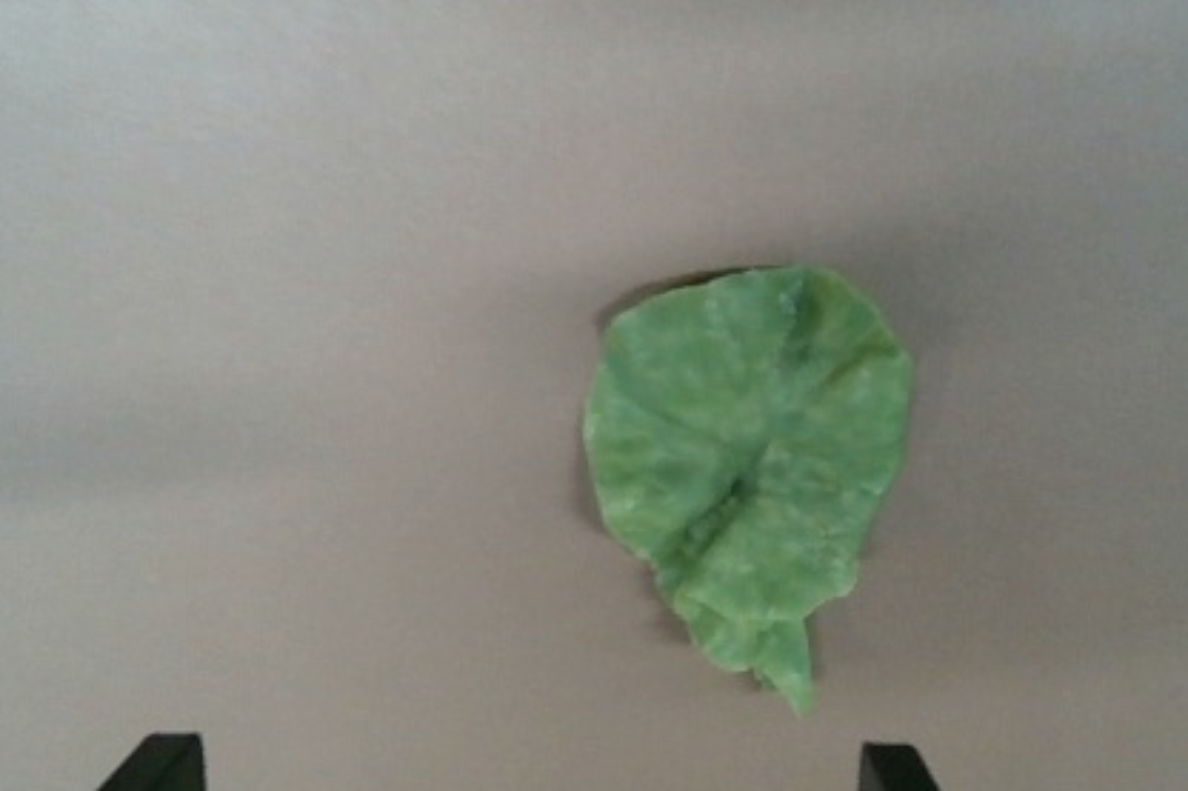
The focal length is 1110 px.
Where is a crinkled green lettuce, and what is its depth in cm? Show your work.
Position in the image: (746, 412)
Edges: (674, 612), (802, 267)
Span in pixels = √((802 - 674)² + (612 - 267)²) = 368 px
Actual span ≈ 11.8 cm
Distance = focal length × actual span / span in pixels = 1110 × 11.8 / 368 = 35.6 cm
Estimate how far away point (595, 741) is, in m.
0.39
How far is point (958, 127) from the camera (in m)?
0.32
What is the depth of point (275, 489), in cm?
35.1
